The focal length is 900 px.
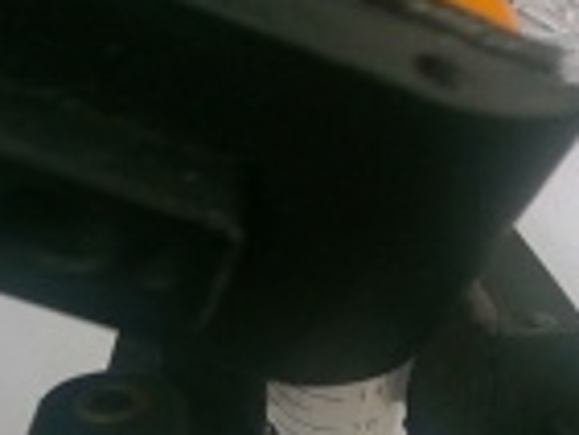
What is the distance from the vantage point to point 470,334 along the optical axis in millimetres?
91

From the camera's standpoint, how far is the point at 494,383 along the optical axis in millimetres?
87

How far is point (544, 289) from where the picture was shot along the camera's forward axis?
94 millimetres

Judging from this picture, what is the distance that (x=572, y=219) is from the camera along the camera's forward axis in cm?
24.0

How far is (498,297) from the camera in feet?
0.301

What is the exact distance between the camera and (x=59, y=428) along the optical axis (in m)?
0.078
